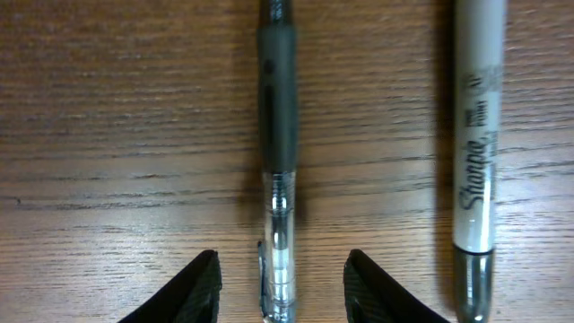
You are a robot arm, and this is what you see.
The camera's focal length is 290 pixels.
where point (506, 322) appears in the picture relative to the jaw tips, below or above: below
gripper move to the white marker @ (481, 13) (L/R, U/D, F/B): 5.1 cm right, 7.4 cm up, 1.3 cm forward
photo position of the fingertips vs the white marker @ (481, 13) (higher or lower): lower
